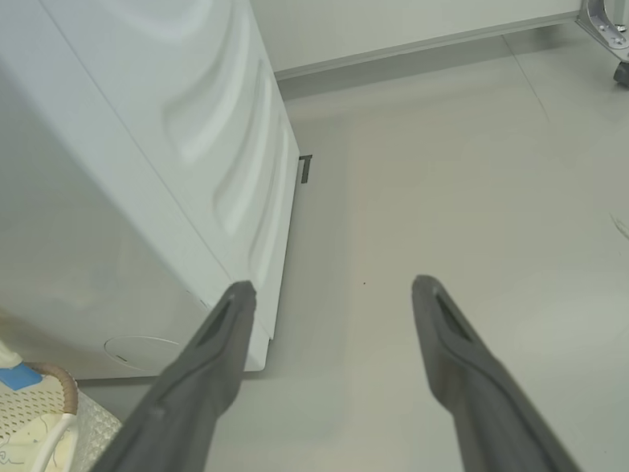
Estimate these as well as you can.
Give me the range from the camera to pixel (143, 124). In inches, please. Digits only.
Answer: 11.5
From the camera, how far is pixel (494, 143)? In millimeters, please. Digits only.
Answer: 630
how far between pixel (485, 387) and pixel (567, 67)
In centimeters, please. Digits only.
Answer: 84.9
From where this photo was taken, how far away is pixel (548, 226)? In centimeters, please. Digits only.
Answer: 50.7
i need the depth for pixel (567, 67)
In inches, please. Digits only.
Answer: 27.7
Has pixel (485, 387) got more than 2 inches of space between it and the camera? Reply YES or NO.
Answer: YES
